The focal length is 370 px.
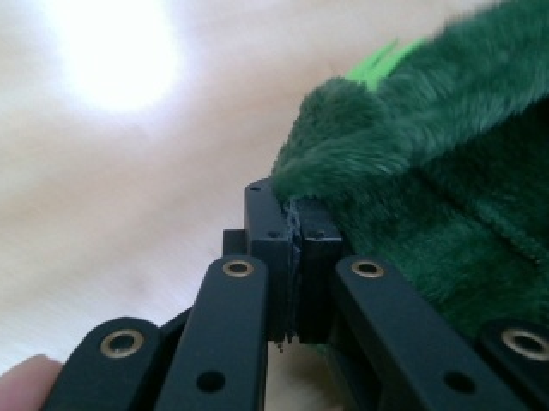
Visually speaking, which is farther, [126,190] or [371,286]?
[126,190]

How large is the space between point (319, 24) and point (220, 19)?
0.194ft

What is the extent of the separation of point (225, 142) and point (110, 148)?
0.049 meters

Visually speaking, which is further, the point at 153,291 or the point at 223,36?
the point at 223,36

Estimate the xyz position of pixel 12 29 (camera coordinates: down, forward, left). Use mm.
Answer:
(-89, 174, 132)

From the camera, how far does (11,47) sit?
168 mm

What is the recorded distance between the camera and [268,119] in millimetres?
174

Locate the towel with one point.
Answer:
[428,172]

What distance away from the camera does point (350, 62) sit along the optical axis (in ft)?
0.683

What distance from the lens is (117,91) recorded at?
166 mm

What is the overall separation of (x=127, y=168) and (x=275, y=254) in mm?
92

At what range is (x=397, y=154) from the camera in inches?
3.63

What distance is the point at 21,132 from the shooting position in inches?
5.68

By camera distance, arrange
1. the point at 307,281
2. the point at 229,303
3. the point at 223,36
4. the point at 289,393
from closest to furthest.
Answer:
1. the point at 229,303
2. the point at 307,281
3. the point at 289,393
4. the point at 223,36

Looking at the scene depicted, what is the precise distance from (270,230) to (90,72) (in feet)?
0.461

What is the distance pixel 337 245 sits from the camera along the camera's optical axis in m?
0.081

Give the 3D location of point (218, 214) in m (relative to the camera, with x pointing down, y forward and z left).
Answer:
(0.004, 0.143, 0.022)

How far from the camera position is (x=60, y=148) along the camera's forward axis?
0.473 feet
